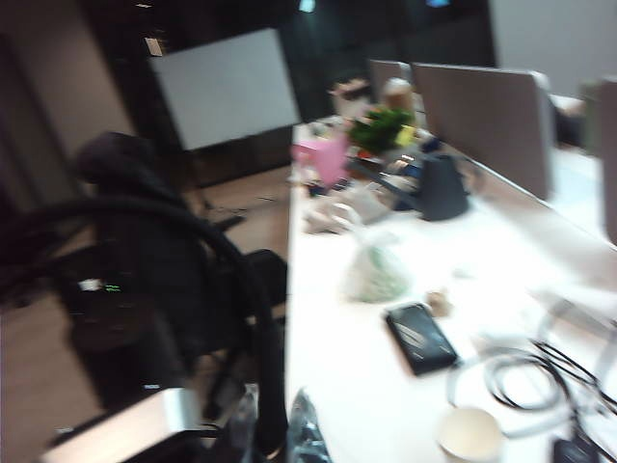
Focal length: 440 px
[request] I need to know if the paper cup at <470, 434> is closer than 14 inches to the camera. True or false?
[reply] false
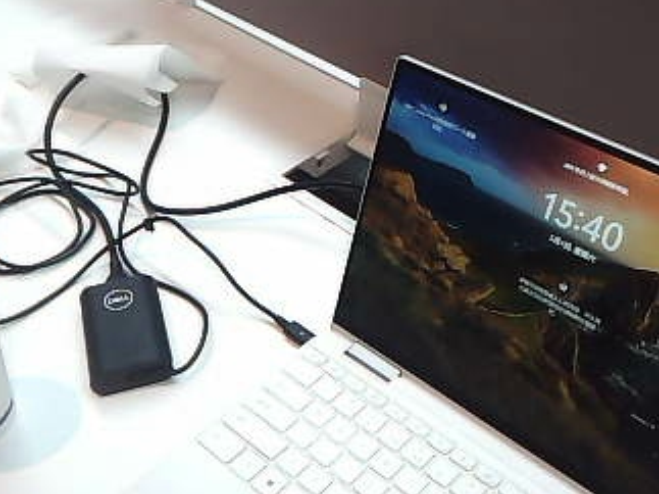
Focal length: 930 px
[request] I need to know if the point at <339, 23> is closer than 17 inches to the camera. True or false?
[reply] false
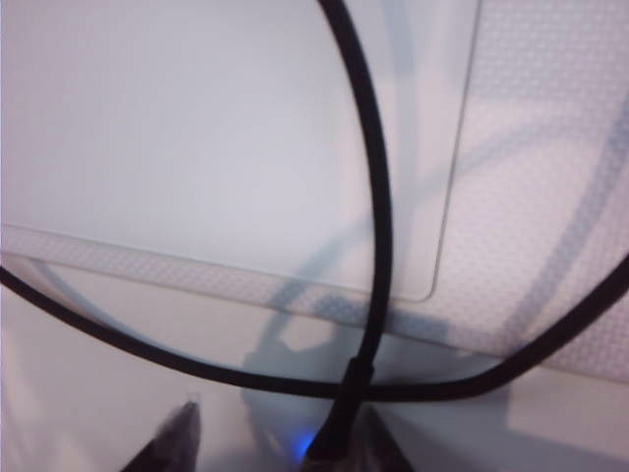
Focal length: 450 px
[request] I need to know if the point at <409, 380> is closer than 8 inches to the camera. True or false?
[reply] true
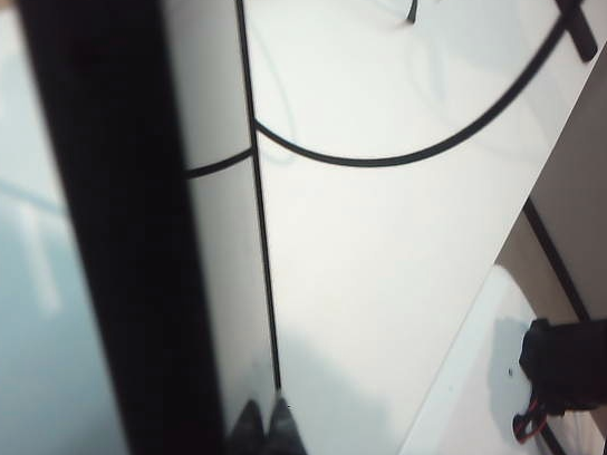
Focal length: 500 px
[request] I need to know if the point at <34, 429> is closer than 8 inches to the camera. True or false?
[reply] true
